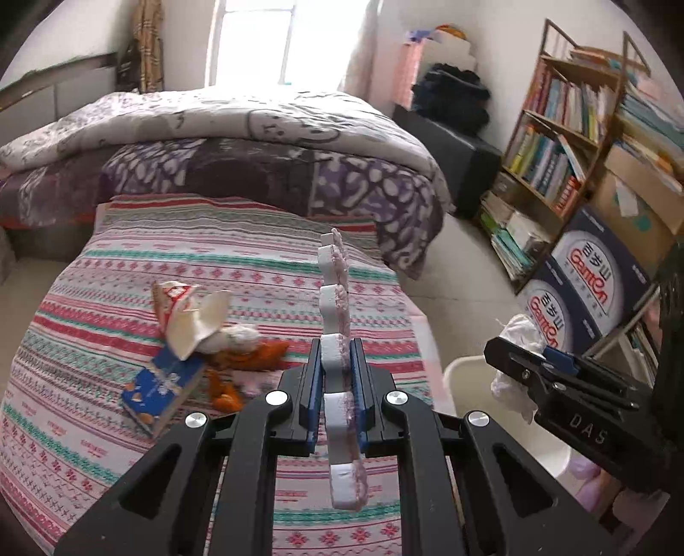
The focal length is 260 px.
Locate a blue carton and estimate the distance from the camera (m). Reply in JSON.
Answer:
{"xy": [160, 391], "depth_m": 0.203}

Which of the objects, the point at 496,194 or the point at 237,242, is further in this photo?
the point at 496,194

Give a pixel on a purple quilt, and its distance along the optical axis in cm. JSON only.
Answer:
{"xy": [257, 149], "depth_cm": 46.9}

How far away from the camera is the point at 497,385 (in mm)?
134

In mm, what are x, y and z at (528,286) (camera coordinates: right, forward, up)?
(720, 802, -12)

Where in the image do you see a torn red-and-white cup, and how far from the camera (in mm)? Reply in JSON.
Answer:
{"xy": [188, 312], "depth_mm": 228}

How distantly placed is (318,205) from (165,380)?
0.407 metres

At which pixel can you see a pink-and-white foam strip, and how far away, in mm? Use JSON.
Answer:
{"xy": [338, 325], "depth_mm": 116}

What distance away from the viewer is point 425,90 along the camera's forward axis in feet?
4.330

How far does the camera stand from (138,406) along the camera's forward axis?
184 millimetres

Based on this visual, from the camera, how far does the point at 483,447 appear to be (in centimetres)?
5.1

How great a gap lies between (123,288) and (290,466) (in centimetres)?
31.9

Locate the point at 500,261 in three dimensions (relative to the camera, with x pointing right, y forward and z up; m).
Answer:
(0.738, 1.019, 0.101)

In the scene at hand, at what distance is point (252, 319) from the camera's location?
12.10 inches

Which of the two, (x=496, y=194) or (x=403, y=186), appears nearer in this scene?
(x=403, y=186)

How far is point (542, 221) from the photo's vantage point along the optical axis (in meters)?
0.910

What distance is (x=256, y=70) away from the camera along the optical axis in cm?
177.1

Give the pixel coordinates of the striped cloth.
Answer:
[107, 427]

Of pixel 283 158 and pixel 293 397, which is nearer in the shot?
pixel 293 397

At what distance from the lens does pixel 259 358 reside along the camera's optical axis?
10.06 inches

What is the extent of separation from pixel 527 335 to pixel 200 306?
11.39 inches

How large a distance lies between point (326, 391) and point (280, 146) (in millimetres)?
523
